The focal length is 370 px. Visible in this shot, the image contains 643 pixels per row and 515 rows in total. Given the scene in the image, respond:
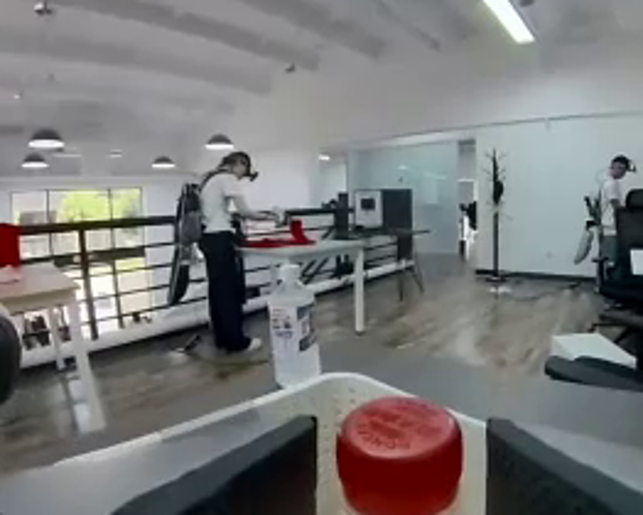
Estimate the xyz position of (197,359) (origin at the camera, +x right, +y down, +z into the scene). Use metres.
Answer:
(-0.910, 0.735, 2.653)

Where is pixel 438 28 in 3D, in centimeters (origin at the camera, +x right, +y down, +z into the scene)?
(145.9, -307.9, 423.0)

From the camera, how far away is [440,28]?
166.92 inches

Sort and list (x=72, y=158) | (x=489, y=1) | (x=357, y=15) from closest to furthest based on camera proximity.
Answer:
(x=489, y=1) → (x=357, y=15) → (x=72, y=158)

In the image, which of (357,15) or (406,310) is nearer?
(406,310)

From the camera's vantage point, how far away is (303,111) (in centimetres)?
619.1

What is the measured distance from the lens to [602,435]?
343mm

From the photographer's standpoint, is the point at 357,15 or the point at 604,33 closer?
the point at 604,33

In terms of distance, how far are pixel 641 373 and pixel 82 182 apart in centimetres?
677.7

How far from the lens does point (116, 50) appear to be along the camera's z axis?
465.0cm

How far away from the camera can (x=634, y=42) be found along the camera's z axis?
301.5 centimetres

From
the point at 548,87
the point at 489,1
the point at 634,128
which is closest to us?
the point at 489,1

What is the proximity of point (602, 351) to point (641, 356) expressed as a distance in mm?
679

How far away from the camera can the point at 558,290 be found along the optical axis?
373.0 cm

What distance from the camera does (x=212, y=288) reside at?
2.60 metres

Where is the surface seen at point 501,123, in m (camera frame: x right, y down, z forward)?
(2.406, -1.835, 4.414)

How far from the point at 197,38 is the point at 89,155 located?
250.5 centimetres

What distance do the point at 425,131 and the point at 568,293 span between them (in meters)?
3.14

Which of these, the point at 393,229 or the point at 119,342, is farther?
the point at 393,229

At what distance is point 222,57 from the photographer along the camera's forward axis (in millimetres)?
5338

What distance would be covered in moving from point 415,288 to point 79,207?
204.31 inches

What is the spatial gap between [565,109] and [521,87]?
2.254 ft

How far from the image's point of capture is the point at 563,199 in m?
3.99
